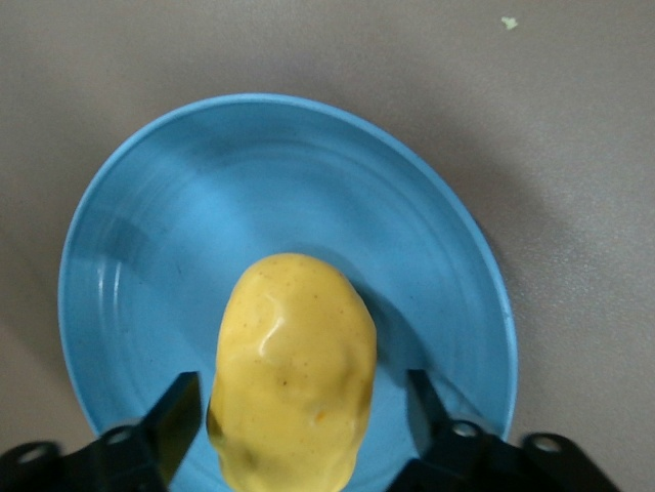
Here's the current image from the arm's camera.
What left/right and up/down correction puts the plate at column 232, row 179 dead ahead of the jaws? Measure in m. 0.028 to the left, then 0.087 up
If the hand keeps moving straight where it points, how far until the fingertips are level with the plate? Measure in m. 0.006
